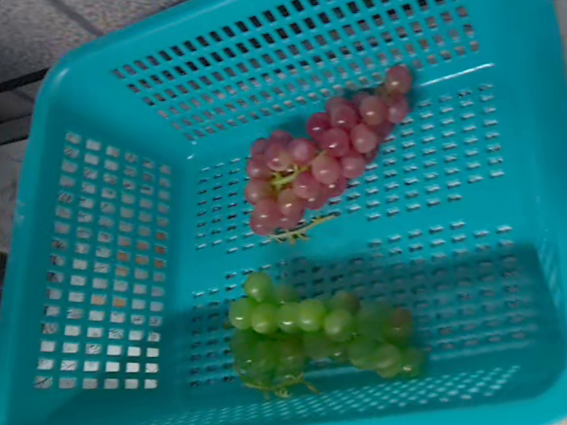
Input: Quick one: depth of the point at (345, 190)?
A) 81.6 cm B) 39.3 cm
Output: B) 39.3 cm
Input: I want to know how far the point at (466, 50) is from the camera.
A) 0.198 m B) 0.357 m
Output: B) 0.357 m
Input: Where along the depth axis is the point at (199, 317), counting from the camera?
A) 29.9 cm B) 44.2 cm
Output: B) 44.2 cm
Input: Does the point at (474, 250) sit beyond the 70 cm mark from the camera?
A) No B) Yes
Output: A) No
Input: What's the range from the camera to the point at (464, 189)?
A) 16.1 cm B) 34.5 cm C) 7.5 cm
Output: B) 34.5 cm
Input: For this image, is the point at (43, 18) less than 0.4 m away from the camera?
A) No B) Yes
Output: A) No
